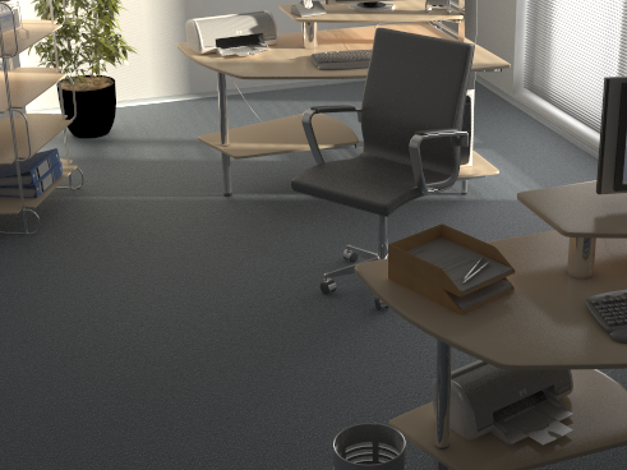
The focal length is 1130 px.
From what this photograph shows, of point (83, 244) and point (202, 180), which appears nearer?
point (83, 244)

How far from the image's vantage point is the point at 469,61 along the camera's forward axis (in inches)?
184

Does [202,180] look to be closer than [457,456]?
No

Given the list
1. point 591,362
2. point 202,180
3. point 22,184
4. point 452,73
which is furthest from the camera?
point 202,180

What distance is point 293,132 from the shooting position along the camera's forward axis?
5998mm

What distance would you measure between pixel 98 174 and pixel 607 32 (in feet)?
9.53

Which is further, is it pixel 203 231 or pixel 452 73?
pixel 203 231

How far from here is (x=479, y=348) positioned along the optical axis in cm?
303

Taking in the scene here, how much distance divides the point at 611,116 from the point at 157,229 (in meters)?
2.81

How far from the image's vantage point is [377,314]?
187 inches

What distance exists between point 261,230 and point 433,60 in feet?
4.30

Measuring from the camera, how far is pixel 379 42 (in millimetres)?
4908

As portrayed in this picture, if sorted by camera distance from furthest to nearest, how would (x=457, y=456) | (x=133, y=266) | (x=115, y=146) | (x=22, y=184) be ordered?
(x=115, y=146) → (x=22, y=184) → (x=133, y=266) → (x=457, y=456)

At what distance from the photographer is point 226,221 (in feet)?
18.6

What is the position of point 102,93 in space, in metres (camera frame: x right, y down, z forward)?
(-1.21, -0.82, 6.68)

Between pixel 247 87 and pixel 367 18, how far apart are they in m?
1.98

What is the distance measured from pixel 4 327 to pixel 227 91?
3.15m

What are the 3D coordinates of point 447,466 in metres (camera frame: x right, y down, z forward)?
(0.39, 0.68, 3.33)

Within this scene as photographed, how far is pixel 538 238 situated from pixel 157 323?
1.78 meters

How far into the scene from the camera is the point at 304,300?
4875 millimetres

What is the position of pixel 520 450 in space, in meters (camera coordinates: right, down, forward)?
(0.62, 0.64, 3.36)

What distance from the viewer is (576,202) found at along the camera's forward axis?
3.51m

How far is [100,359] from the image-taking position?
14.7 feet
